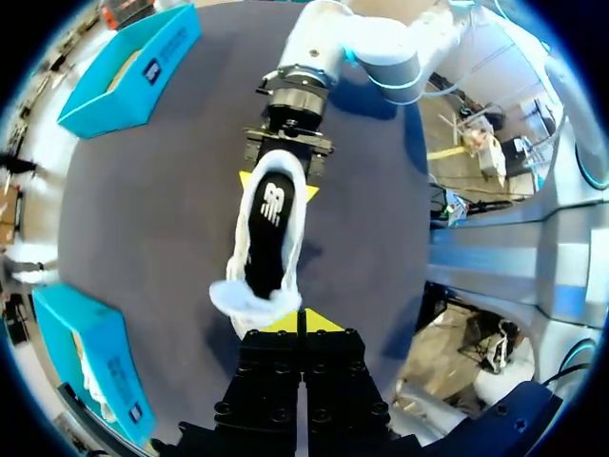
Please tell me the depth of point (235,351) as seen from the camera. Use centimeters. Just the number.
30.8

Say which is more distant from the camera: point (411,177) or point (323,153).
point (411,177)

Tell me how far into the scene point (223,279) sits, measured from the camera. Use centimeters. Just the number.
31.2

From the camera's point of view, which is nearer: point (340,168) or point (268,209)?
point (268,209)

Tell me if point (375,74) is nearer to the camera than 10 cm. (Y/N)
N.

Kindly provide the distance between point (235,351) and point (375,74). Use centimeters. Just the number.
54.2

How much distance lies between point (411,177) and point (323,153), point to point in centimeters? Just the number.
22.9

